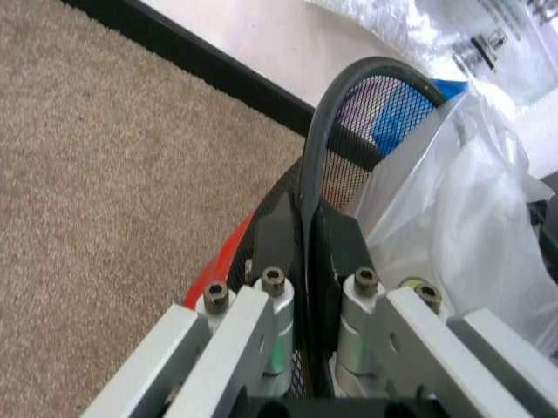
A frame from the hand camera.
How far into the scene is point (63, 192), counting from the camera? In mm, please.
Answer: roughly 291 mm
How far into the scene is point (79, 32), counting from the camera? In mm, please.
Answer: roughly 341 mm
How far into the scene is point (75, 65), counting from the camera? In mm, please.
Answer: roughly 329 mm
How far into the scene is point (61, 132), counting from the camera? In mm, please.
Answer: roughly 304 mm
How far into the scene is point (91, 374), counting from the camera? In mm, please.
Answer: roughly 264 mm
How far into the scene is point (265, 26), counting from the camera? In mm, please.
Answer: roughly 358 mm
